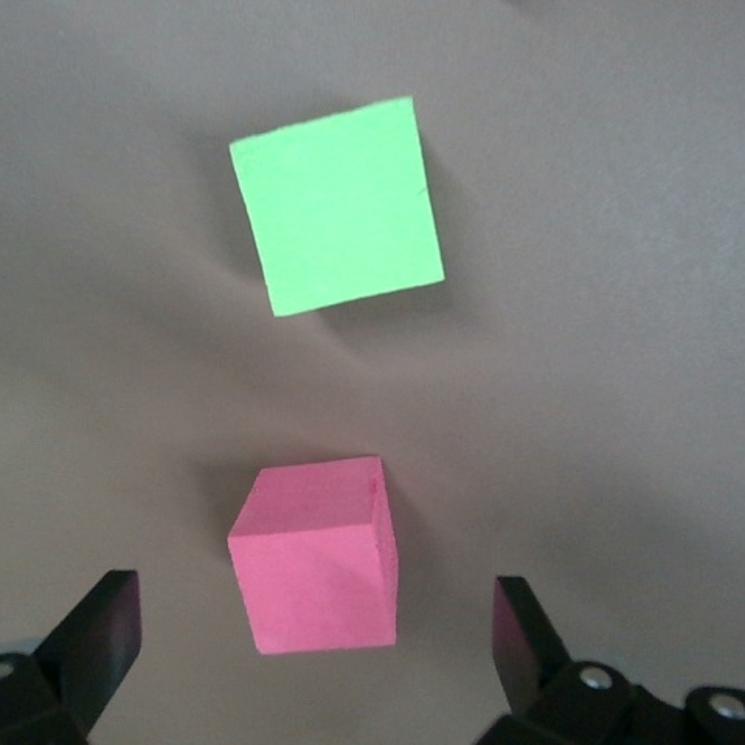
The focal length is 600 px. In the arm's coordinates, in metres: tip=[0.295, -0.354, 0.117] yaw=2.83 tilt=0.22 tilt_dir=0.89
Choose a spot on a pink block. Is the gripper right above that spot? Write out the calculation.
Pink block: at (311, 542)
Spot straight below the gripper: (354, 433)
Offset right in the image ≈ -0.013 m
Offset up in the image ≈ -0.022 m
Image right, in the arm's axes = (cos(yaw), sin(yaw)) = (cos(2.83), sin(2.83)) = (-0.952, 0.307)
Image up, in the arm's axes = (-sin(yaw), cos(yaw)) = (-0.307, -0.952)
Move = offset right · image right + offset up · image up = -0.013 · (-0.952, 0.307) + (-0.022) · (-0.307, -0.952) = (0.019, 0.017) m
Goal = tip + move = (0.295, -0.354) + (0.019, 0.017) = (0.314, -0.337) m
Distance to move = √(0.019² + 0.017²) = 0.025 m
Lined up (within 0.02 m)? 0.025 ≥ 0.02, so no
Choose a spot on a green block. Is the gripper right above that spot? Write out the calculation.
Green block: at (331, 185)
Spot straight below the gripper: (354, 433)
Offset right in the image ≈ 0.000 m
Offset up in the image ≈ 0.110 m
Image right, in the arm's axes = (cos(yaw), sin(yaw)) = (cos(2.83), sin(2.83)) = (-0.952, 0.307)
Image up, in the arm's axes = (-sin(yaw), cos(yaw)) = (-0.307, -0.952)
Move = offset right · image right + offset up · image up = 0.000 · (-0.952, 0.307) + 0.110 · (-0.307, -0.952) = (-0.034, -0.105) m
Goal = tip + move = (0.295, -0.354) + (-0.034, -0.105) = (0.261, -0.459) m
Distance to move = √((-0.034)² + (-0.105)²) = 0.110 m
Lined up (within 0.02 m)? 0.110 ≥ 0.02, so no
